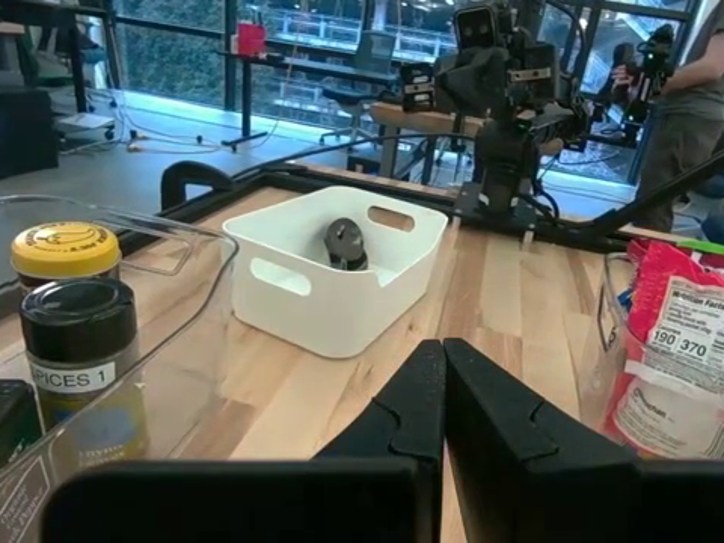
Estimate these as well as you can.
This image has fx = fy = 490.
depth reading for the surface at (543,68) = 0.50 m
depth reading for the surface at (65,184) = 3.32 m
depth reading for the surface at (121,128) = 4.46 m
